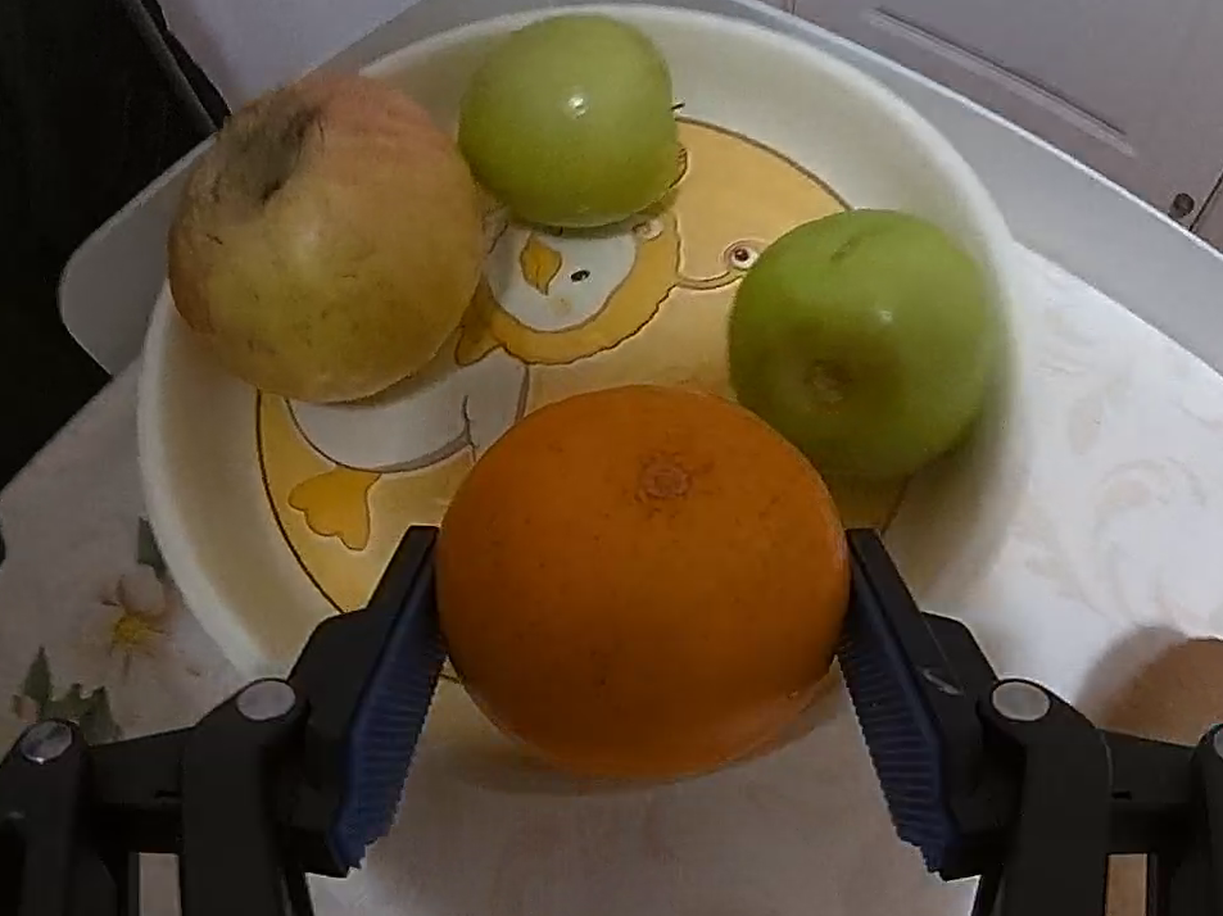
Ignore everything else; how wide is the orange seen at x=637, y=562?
approx. 2.1 inches
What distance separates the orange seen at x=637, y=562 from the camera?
approx. 3.5 inches
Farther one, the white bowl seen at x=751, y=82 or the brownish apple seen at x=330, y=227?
the white bowl
